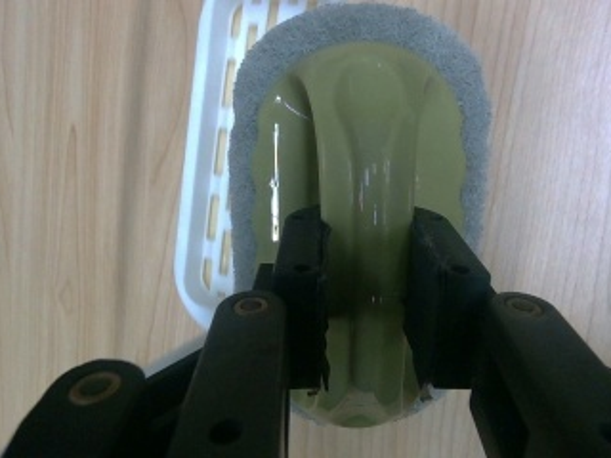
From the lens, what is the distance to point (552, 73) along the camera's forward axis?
0.525ft

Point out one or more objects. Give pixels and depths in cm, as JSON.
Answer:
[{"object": "white slotted plastic tray", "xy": [207, 191], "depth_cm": 20.2}]

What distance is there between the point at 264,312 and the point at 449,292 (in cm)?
3.4

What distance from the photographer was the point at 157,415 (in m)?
0.065

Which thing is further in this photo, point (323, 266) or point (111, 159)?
point (111, 159)

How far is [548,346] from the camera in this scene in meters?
0.060

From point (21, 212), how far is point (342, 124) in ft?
0.816

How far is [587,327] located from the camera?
0.166 meters

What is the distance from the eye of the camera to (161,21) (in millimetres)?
213

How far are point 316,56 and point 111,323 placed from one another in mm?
213

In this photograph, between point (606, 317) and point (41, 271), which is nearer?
point (606, 317)

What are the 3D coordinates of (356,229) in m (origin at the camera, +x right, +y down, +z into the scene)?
(0.012, 0.000, 0.094)

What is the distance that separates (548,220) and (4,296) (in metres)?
0.319

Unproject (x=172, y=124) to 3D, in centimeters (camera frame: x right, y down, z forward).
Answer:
(-6.9, -5.4, 21.8)

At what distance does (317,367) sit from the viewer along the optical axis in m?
0.080

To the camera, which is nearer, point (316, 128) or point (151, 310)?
point (316, 128)

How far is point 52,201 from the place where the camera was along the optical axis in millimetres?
253

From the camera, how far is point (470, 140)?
0.121 meters
